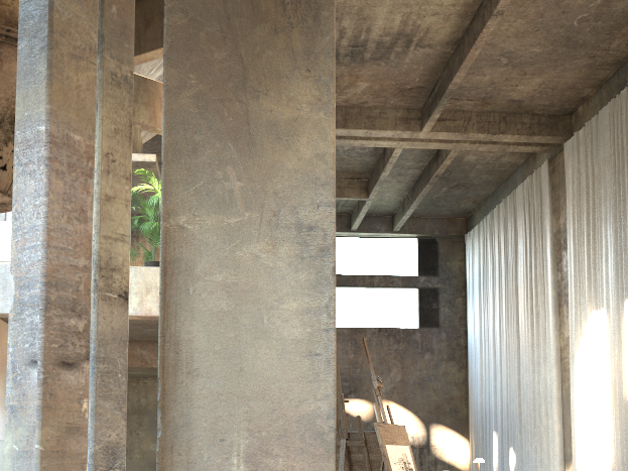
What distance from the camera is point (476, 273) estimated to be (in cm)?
2844

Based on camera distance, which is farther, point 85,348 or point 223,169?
point 223,169

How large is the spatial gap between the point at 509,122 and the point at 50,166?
17823mm

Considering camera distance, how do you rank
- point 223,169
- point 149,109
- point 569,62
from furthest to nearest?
1. point 569,62
2. point 149,109
3. point 223,169

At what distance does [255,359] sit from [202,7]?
7.49 feet

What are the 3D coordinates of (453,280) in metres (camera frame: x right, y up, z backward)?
(4.73, -1.55, -30.23)

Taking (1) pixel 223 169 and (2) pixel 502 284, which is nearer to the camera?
(1) pixel 223 169

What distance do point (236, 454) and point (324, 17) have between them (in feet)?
9.39

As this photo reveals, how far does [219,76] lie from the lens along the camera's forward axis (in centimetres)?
584

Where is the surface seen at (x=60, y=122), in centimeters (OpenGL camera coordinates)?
(-136, 60, -492)

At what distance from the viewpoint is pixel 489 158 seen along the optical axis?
24.6 metres

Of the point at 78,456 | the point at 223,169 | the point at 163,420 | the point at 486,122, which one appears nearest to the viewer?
the point at 78,456

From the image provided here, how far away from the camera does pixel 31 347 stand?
4608 mm

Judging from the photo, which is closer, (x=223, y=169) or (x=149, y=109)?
(x=223, y=169)

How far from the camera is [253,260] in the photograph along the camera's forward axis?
5.57 metres

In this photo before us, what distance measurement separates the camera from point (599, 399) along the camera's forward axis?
60.9 ft

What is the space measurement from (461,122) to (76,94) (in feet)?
56.0

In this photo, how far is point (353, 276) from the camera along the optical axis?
29.9 meters

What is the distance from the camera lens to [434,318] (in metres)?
29.9

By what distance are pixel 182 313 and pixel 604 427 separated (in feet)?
49.1

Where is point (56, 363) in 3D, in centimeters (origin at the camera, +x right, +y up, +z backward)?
(-135, -67, -462)

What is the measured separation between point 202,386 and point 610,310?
14.7 metres

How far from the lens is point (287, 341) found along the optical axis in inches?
215
